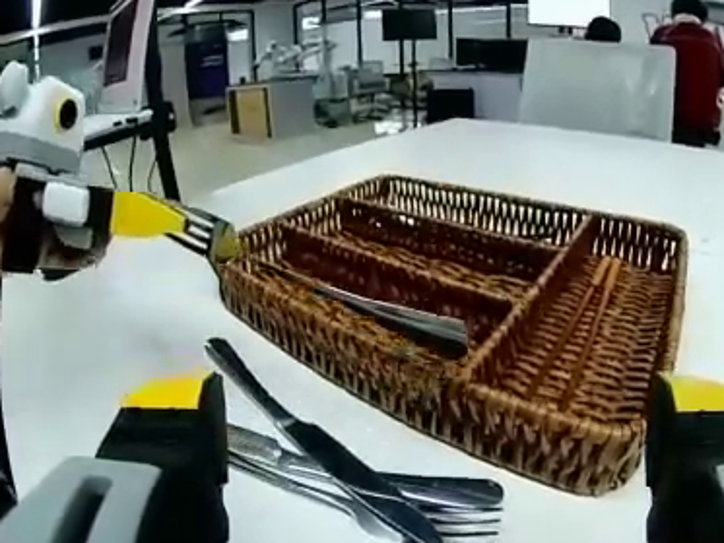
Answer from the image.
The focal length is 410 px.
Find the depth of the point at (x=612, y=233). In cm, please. I'd estimate 32.3 cm.
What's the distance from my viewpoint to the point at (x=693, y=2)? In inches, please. It's roughly 44.9 in from the lens.
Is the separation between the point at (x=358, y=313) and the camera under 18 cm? no
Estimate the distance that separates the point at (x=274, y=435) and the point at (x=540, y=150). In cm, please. roughly 72.7 cm
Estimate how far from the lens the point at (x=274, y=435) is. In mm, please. Depth: 228 mm.
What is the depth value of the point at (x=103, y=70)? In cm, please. Maybe 67.4 cm.
